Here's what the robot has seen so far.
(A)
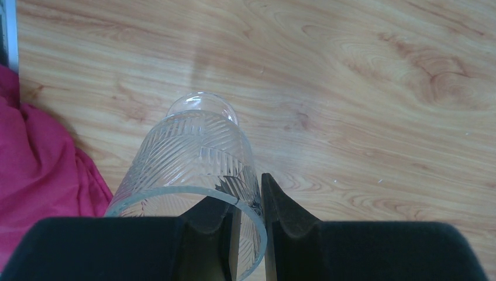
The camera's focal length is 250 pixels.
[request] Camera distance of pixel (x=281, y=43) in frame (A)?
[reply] 25.5 centimeters
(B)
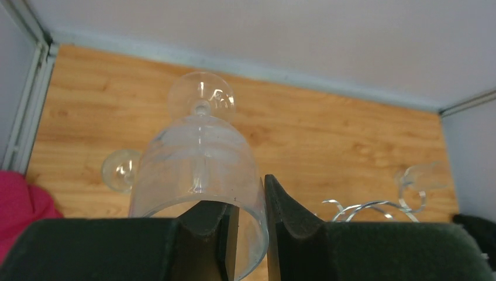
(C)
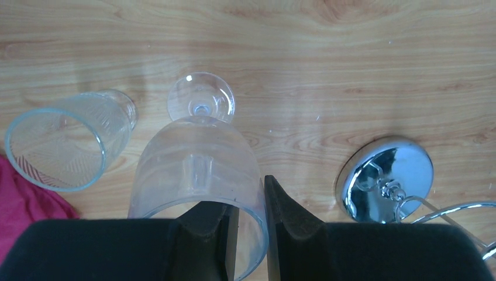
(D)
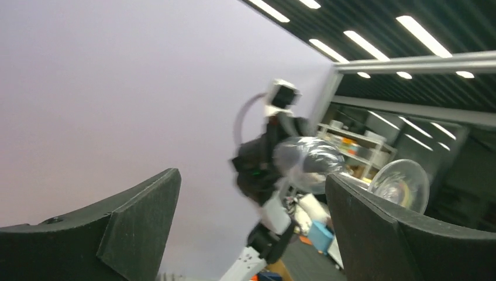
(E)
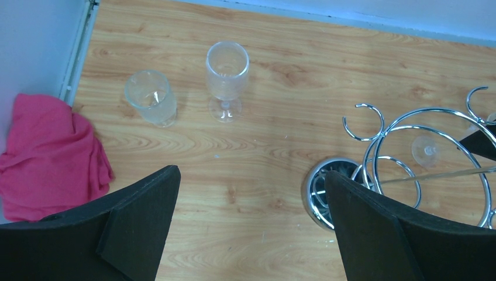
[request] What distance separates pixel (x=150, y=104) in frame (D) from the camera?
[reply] 72.6 centimeters
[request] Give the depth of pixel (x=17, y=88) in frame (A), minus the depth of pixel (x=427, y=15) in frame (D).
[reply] -186.1 centimeters
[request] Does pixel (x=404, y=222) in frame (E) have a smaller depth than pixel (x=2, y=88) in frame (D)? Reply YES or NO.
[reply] YES
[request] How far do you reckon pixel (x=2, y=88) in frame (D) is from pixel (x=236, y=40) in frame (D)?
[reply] 60.7 centimeters
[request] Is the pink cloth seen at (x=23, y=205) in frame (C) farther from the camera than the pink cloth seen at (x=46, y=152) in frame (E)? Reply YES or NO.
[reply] NO
